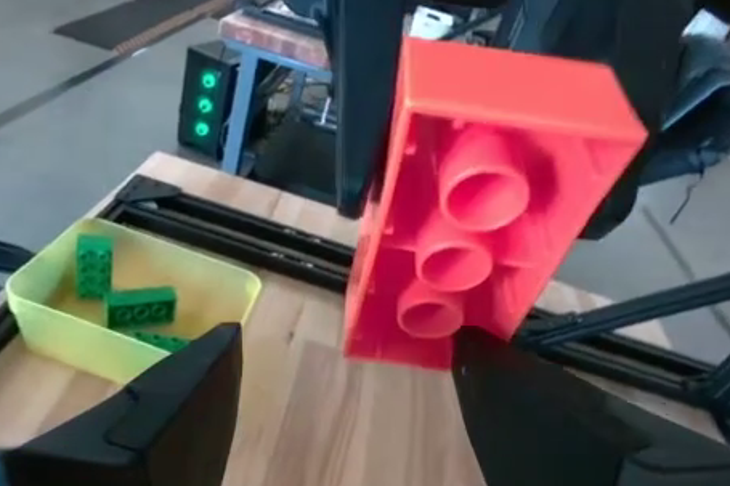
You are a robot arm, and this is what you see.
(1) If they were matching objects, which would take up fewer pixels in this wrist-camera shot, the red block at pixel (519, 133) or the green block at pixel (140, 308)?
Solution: the green block
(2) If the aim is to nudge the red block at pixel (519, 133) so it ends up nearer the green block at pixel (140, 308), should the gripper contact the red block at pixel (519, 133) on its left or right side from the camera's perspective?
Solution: right
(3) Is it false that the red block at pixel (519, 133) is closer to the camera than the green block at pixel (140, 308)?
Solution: no
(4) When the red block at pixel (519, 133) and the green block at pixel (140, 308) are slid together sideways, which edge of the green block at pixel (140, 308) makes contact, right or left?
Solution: right
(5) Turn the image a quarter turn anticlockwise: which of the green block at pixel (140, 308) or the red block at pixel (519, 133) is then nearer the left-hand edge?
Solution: the red block
